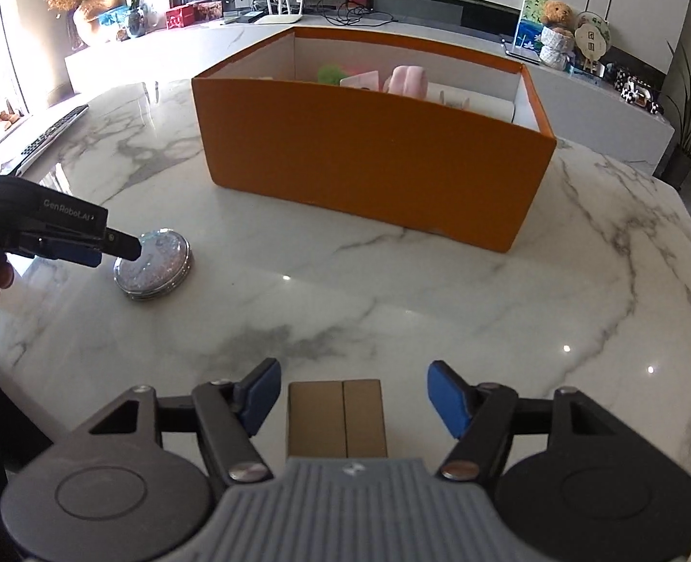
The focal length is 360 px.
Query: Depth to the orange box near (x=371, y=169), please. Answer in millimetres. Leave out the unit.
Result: 275
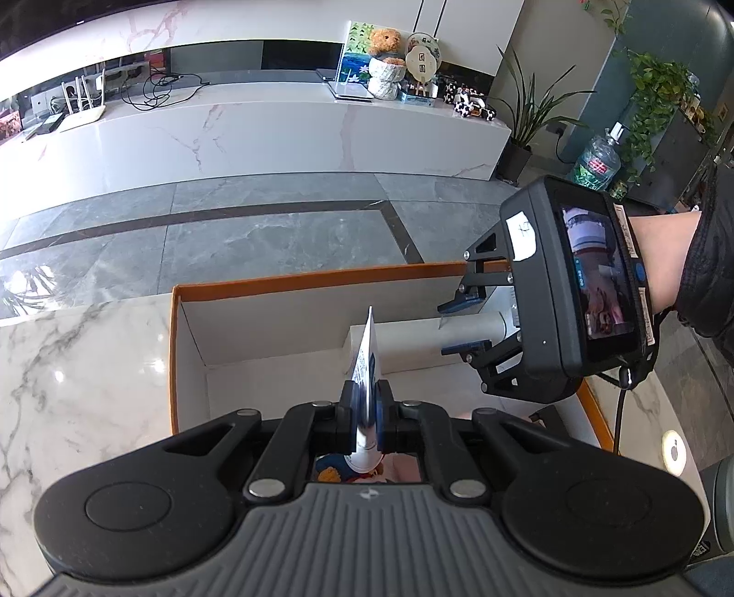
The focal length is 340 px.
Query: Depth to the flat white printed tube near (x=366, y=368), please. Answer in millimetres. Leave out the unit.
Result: 133
